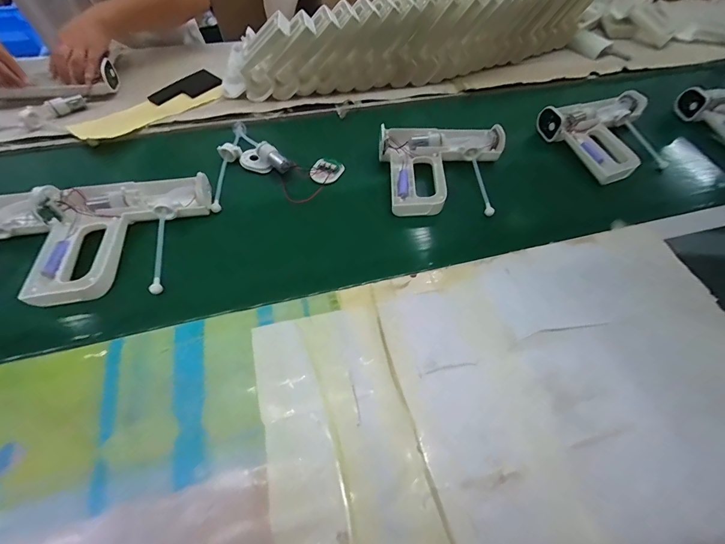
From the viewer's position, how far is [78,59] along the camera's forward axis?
0.641 m

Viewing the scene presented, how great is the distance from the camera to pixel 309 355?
37.7 centimetres

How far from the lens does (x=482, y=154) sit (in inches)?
23.14

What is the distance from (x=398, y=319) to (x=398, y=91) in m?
0.535

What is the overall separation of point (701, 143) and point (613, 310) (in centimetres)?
52.7

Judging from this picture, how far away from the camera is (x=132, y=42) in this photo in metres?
0.767

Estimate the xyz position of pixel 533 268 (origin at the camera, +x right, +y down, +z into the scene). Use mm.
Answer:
(229, -4, 456)

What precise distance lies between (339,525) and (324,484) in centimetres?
3.5

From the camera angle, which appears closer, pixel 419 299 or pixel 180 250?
pixel 419 299

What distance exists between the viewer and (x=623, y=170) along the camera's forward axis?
1.899ft

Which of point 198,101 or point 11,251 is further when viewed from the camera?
point 198,101

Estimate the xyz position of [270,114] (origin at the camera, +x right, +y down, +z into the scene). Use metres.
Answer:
(-0.175, -0.302, 0.652)

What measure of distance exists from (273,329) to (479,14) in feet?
2.377

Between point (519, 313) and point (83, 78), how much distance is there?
2.881 feet

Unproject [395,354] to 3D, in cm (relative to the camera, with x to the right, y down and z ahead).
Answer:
(3.8, 9.4, 38.8)

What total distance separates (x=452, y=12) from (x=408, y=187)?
0.395m

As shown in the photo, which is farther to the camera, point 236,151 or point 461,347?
point 236,151

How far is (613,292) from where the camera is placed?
0.438 meters

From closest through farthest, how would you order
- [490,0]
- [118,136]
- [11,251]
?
1. [11,251]
2. [118,136]
3. [490,0]

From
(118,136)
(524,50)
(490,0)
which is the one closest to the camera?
(118,136)

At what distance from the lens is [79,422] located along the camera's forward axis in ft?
1.180

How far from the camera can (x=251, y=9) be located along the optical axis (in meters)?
1.352

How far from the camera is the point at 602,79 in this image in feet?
2.618
